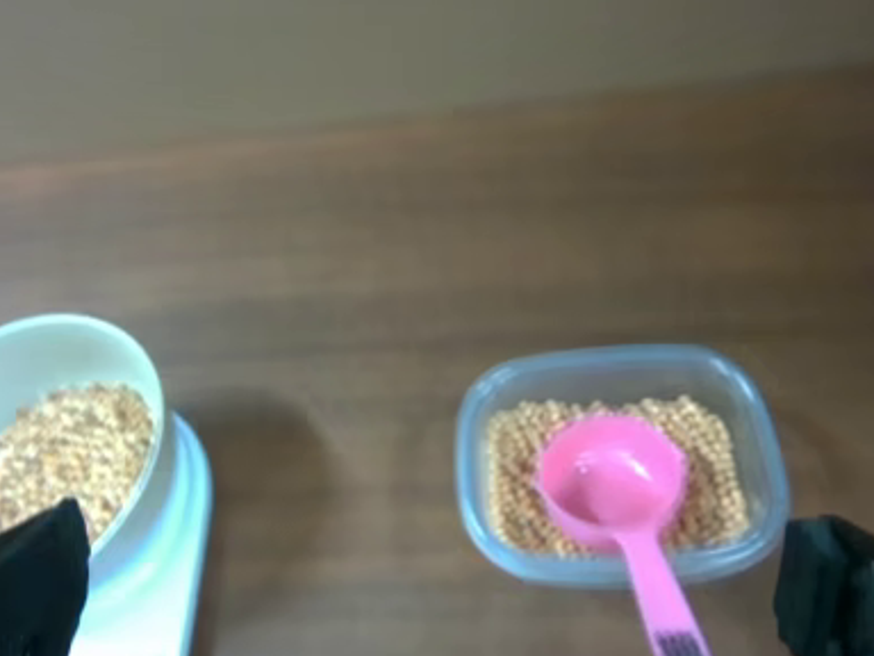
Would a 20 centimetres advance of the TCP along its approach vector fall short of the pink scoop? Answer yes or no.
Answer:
Yes.
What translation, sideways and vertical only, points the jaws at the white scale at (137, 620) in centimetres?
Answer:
left 17.1, down 26.8
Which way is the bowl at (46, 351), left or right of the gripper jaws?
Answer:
left
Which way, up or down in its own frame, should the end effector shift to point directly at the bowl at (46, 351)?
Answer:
down
